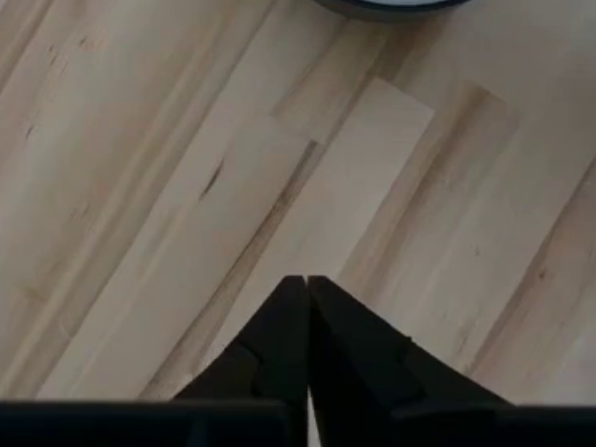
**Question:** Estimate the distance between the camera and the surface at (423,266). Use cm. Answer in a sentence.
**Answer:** I'd say 30.8 cm.

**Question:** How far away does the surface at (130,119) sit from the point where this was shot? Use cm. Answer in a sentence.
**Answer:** The surface at (130,119) sits about 29.7 cm away.

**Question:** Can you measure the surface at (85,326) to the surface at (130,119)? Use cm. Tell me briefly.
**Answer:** approx 12.4 cm

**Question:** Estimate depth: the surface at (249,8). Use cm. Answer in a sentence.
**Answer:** That's 29.9 cm.

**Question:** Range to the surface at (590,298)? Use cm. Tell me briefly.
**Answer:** 31.4 cm from the camera.

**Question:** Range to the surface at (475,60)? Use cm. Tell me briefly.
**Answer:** Approximately 30.7 cm.

